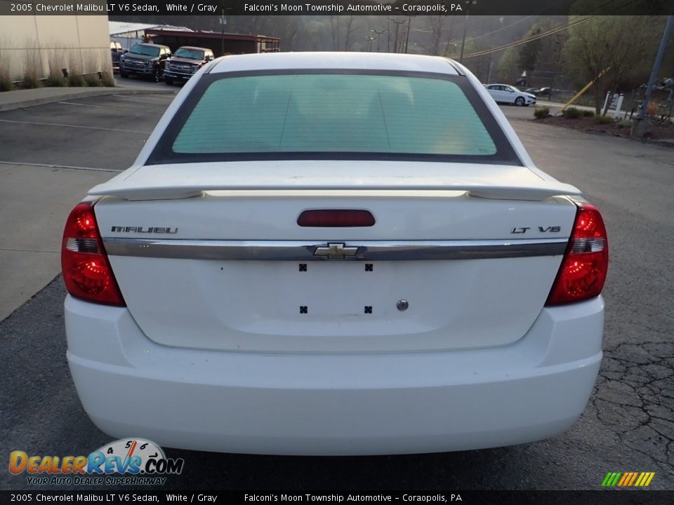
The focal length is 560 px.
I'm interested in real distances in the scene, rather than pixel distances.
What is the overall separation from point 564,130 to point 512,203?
2213cm

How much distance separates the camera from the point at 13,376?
314cm

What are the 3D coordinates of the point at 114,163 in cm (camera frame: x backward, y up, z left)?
(-921, 147, 367)

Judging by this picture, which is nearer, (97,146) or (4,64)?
(97,146)

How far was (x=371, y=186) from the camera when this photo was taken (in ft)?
6.24

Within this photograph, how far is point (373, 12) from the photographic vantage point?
2721 inches

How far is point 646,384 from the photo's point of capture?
328 centimetres

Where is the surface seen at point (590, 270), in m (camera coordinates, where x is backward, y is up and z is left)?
(-2.06, -0.07, -0.94)

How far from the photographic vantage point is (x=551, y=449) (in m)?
2.69

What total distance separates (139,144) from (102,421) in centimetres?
1004

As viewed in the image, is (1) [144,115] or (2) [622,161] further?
(1) [144,115]

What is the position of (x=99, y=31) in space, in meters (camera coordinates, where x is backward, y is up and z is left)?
(-23.98, 9.50, 10.19)

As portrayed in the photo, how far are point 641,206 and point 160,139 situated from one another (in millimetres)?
7663

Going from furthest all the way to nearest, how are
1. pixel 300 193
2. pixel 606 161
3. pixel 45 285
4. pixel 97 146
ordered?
1. pixel 606 161
2. pixel 97 146
3. pixel 45 285
4. pixel 300 193

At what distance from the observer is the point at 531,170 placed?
7.89 feet

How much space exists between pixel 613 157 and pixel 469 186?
13.9 meters

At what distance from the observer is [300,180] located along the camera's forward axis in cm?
199

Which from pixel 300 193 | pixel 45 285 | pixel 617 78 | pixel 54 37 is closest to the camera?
pixel 300 193

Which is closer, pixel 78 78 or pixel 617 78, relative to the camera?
pixel 78 78

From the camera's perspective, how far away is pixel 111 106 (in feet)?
57.3

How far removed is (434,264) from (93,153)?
9.40m

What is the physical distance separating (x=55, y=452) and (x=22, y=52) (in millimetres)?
19677

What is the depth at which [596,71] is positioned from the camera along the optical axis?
26.2 meters
